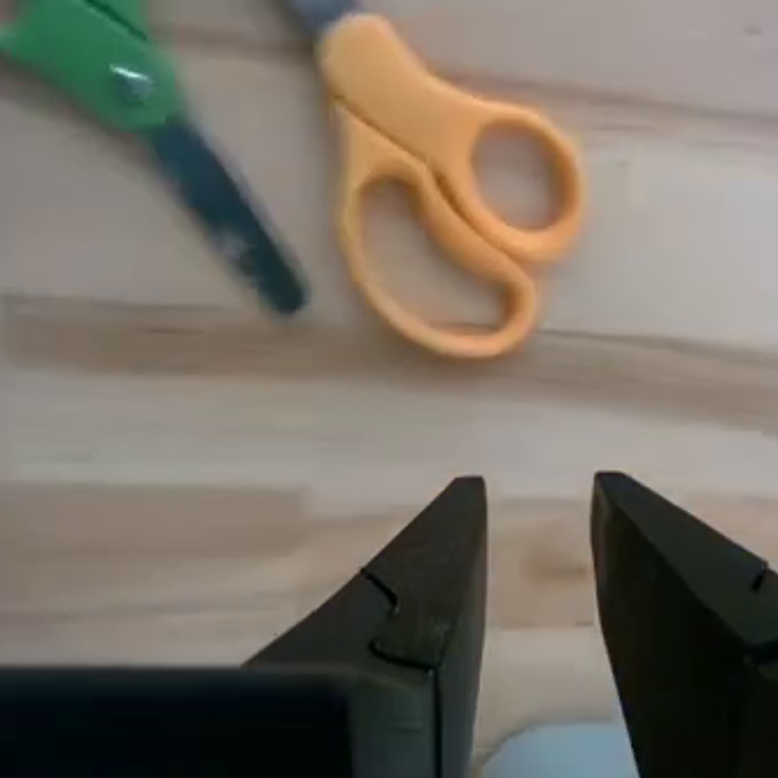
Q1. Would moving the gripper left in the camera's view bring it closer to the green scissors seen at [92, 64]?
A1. yes

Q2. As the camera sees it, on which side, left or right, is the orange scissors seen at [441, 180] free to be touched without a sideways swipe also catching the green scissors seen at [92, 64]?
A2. right

